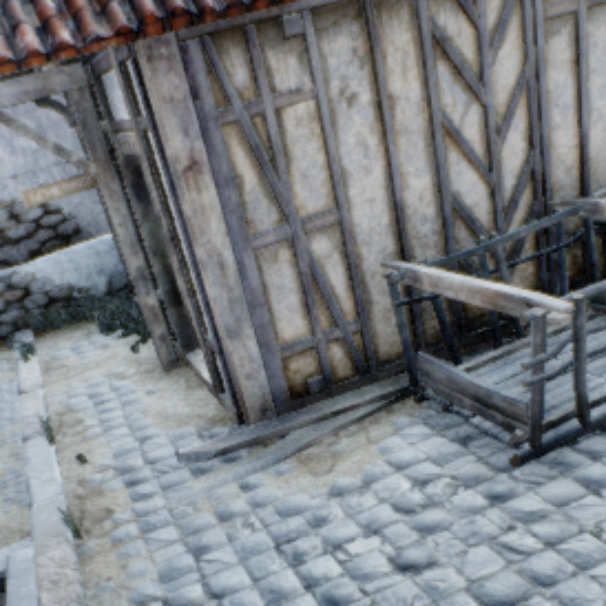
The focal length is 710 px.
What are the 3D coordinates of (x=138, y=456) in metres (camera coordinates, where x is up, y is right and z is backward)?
(-1.32, -1.40, -5.85)

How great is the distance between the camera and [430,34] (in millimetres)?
5676

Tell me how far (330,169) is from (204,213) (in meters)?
1.02

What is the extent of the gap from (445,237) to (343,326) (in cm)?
112

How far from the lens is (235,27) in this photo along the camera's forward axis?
513cm

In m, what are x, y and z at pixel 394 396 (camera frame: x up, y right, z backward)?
(-0.79, 0.74, -5.75)

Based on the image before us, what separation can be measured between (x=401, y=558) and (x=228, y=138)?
10.3 feet

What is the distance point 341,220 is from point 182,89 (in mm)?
1472

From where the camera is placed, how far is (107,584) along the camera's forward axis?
13.8ft

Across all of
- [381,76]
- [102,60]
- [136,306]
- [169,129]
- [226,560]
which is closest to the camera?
[226,560]

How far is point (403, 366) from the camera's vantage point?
615cm

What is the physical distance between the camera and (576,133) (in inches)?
251

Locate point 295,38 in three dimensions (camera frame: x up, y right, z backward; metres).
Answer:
(1.74, -0.06, -5.34)

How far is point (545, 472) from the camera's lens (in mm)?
4372

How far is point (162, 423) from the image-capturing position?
6.39 metres

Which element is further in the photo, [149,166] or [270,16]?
[149,166]

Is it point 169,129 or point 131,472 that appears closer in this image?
point 169,129

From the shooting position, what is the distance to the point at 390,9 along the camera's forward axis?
5562 millimetres

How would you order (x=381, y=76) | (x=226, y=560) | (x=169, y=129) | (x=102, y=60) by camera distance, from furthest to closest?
(x=102, y=60) → (x=381, y=76) → (x=169, y=129) → (x=226, y=560)

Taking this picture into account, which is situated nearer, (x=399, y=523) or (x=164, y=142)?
(x=399, y=523)

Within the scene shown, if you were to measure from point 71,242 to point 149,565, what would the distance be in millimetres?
7530

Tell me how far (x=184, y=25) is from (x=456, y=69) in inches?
82.9

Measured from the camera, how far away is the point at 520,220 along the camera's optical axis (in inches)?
250
